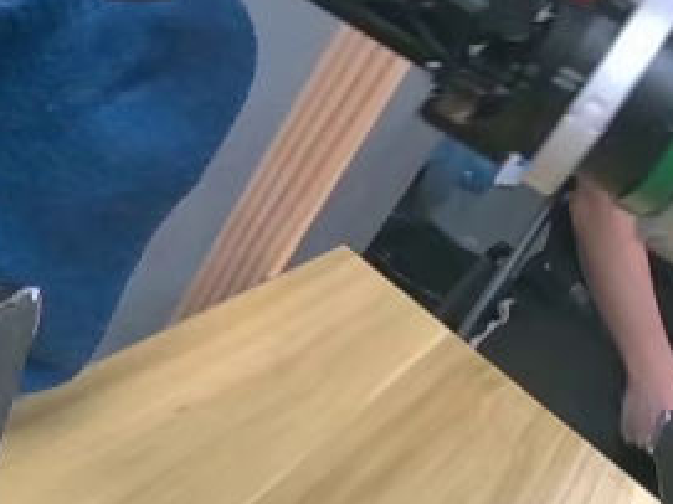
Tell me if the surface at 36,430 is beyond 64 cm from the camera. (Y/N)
N.

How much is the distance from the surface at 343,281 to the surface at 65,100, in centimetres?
38.2

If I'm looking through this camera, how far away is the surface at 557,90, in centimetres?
24.3

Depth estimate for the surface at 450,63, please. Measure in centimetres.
24.9

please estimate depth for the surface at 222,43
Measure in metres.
0.266

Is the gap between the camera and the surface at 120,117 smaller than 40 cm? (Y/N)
Y.

